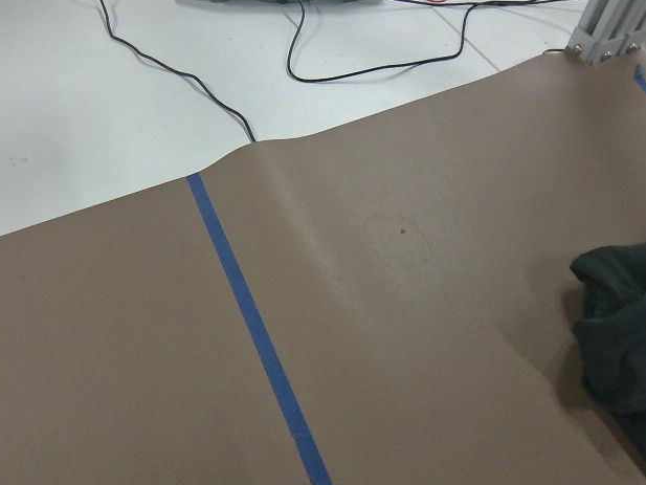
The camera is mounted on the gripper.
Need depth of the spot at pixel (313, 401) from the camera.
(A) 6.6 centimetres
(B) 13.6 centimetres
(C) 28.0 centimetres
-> C
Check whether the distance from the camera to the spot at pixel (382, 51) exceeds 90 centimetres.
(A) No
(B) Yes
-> A
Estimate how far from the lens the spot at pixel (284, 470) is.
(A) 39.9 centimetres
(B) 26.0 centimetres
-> B
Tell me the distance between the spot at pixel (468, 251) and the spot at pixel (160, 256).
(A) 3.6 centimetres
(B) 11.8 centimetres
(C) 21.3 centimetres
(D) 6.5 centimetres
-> C
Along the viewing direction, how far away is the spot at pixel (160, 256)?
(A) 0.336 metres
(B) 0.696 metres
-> A
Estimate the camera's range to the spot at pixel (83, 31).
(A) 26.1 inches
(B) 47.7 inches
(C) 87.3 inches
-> A
